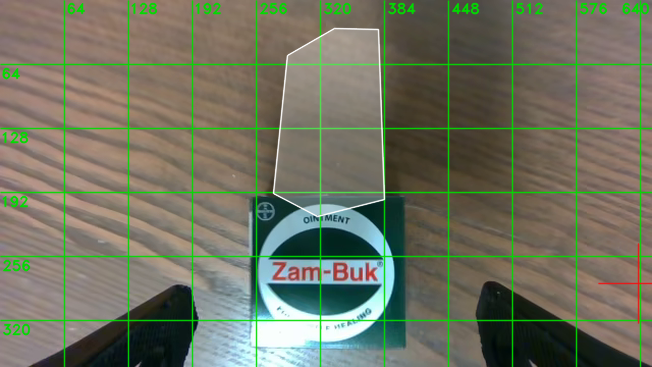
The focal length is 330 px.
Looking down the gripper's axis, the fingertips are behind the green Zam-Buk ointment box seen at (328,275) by 3.2cm.
